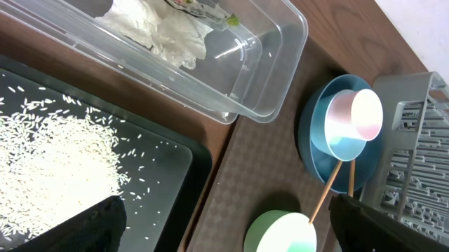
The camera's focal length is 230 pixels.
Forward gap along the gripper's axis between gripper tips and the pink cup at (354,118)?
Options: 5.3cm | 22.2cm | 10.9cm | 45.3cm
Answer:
22.2cm
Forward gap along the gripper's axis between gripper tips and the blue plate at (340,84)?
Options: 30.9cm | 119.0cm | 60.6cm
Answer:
30.9cm
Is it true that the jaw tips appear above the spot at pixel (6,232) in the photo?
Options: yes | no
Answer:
yes
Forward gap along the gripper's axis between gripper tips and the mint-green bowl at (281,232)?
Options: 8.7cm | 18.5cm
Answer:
18.5cm
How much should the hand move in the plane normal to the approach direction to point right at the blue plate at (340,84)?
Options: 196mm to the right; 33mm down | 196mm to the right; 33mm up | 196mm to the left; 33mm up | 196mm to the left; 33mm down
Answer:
196mm to the right; 33mm down
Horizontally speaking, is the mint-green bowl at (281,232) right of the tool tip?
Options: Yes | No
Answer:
Yes
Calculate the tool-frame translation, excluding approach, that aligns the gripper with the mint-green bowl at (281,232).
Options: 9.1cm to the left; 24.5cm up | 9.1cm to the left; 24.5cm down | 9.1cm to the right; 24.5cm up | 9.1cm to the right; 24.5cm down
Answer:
9.1cm to the right; 24.5cm down
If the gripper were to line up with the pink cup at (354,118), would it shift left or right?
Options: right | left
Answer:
right
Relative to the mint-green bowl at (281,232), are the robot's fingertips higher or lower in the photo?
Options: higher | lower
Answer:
higher
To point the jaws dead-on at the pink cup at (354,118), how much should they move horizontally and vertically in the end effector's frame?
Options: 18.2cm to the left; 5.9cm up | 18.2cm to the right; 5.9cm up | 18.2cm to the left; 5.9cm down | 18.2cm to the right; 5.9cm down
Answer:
18.2cm to the right; 5.9cm down
